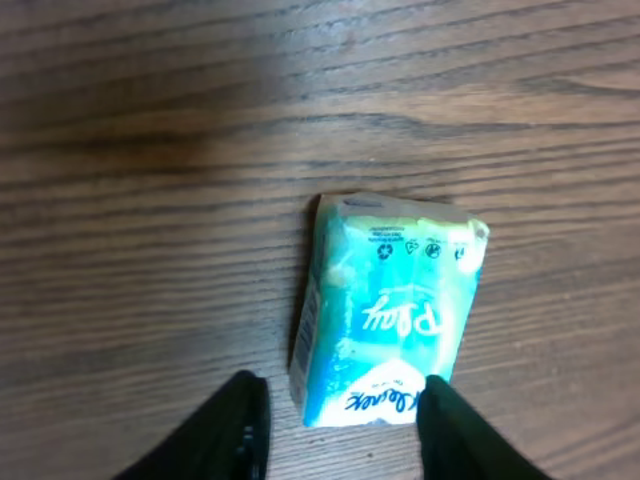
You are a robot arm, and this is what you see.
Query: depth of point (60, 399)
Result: Point (60, 399) appears at a camera distance of 15.3 cm.
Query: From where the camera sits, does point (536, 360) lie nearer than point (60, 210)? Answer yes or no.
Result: no
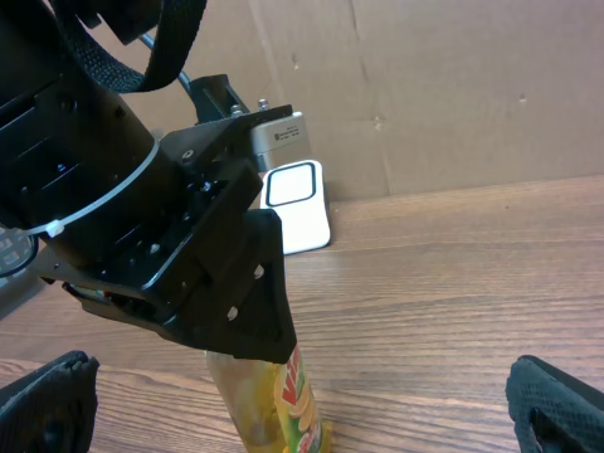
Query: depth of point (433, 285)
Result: Point (433, 285) appears at a camera distance of 41.0 cm.
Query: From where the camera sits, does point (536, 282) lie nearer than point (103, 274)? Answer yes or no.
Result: no
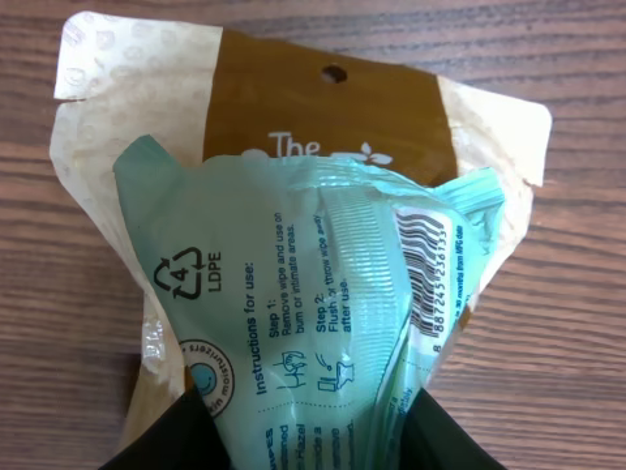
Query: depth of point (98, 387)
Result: Point (98, 387) appears at a camera distance of 15.7 cm.
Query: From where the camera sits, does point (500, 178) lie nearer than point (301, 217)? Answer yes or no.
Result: no
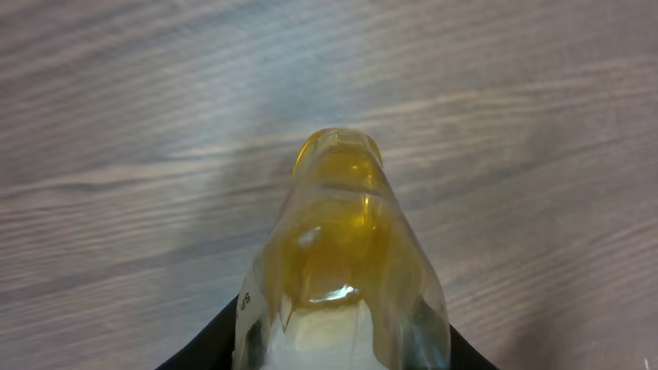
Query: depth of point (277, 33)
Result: Point (277, 33) appears at a camera distance of 24.9 cm.
